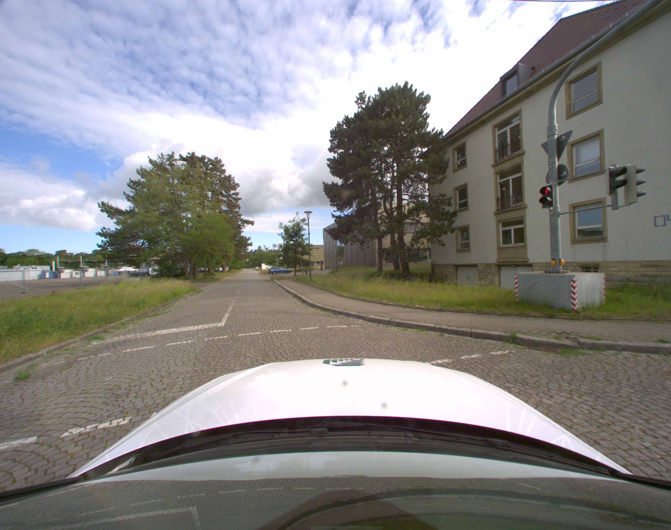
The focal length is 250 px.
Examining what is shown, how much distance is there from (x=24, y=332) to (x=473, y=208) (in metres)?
23.8

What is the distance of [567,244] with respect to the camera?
569 inches

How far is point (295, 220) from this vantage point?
30.8 metres

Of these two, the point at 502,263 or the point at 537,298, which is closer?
the point at 537,298

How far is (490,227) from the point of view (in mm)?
18997

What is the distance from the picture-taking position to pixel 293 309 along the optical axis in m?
9.16

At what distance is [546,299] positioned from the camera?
21.9ft

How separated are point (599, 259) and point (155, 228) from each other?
1438 inches

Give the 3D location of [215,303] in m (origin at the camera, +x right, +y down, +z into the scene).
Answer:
(-5.44, 1.72, 10.94)

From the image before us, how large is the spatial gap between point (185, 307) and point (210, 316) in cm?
350

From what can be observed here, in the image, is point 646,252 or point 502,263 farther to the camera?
point 502,263

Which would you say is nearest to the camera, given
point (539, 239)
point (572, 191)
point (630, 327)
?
point (630, 327)

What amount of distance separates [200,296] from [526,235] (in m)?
20.9

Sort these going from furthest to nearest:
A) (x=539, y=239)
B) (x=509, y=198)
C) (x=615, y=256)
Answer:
(x=509, y=198) → (x=539, y=239) → (x=615, y=256)

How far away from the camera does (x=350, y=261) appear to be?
4598 centimetres

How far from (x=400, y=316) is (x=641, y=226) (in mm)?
13540

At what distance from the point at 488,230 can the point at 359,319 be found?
1633cm

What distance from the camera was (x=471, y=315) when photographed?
270 inches

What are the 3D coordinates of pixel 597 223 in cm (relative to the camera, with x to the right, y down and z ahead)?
(1566, -243, 1527)

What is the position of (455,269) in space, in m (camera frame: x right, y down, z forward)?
(10.53, 0.55, 22.93)

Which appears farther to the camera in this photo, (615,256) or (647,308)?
(615,256)

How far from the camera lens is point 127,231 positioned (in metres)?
31.5

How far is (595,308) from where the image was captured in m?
6.24
